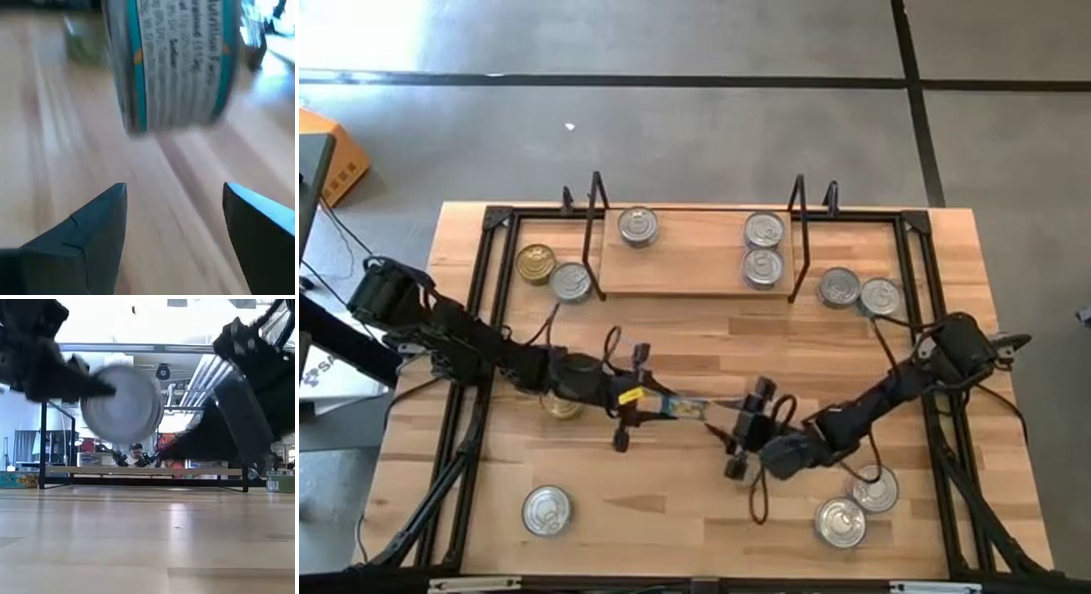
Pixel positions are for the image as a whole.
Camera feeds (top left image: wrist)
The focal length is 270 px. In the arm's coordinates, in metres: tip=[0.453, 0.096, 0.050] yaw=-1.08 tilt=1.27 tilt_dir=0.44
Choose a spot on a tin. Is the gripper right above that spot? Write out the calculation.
Tin: pixel (173, 65)
Spot straight below the gripper: (156, 264)
Offset right in the image ≈ -0.011 m (measured in the arm's xy plane; from this camera angle, the point appears right of the landing spot)
Offset up in the image ≈ 0.007 m
Image right, in the arm's axes = (cos(yaw), sin(yaw)) = (cos(-1.08), sin(-1.08)) = (0.471, -0.882)
Image up, in the arm's axes = (-sin(yaw), cos(yaw)) = (0.882, 0.471)
Move = offset right × image right + offset up × image up = -0.011 × (0.471, -0.882) + 0.007 × (0.882, 0.471) = (0.001, 0.013) m
Target = tip + move = (0.453, 0.096) + (0.001, 0.013) = (0.454, 0.109) m
Length of the move = √(0.001² + 0.013²) = 0.013 m
Lined up (within 0.02 m)? 0.013 < 0.02, so yes
